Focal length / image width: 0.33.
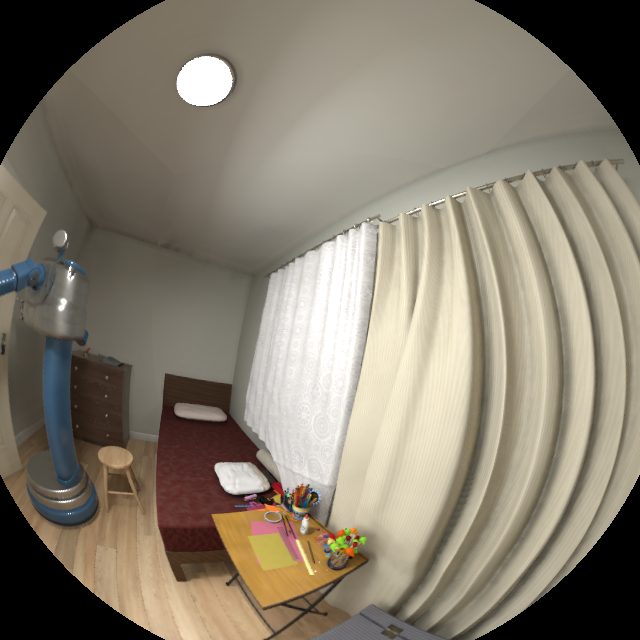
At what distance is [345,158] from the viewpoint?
0.91 m

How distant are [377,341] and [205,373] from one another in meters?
2.38

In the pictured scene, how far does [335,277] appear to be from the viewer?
1051 mm

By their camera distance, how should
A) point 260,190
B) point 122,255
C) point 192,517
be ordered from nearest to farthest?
point 192,517
point 260,190
point 122,255

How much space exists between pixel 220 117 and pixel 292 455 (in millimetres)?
1785

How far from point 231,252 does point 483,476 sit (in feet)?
8.59

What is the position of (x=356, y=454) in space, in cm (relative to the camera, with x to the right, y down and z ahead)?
(13.3, 49.1, 66.8)

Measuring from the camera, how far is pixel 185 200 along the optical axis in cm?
129.0

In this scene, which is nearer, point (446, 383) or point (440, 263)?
point (446, 383)

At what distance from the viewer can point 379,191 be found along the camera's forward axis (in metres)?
1.11

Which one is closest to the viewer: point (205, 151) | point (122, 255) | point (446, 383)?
point (446, 383)

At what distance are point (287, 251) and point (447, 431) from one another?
2.02m

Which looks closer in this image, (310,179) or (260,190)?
(310,179)

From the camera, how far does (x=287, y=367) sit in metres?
1.20

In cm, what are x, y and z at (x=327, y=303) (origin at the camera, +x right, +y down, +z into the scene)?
(3.8, -8.4, 108.8)

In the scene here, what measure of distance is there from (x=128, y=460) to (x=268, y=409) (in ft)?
3.82

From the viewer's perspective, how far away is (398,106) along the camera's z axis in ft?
1.77

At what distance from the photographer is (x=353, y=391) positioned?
2.666 ft

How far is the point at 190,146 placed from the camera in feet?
2.60

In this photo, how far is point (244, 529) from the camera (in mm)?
526

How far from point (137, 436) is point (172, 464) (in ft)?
5.17

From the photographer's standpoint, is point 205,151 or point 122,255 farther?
point 122,255

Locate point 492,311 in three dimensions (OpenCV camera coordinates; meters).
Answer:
(0.509, -0.025, 0.488)
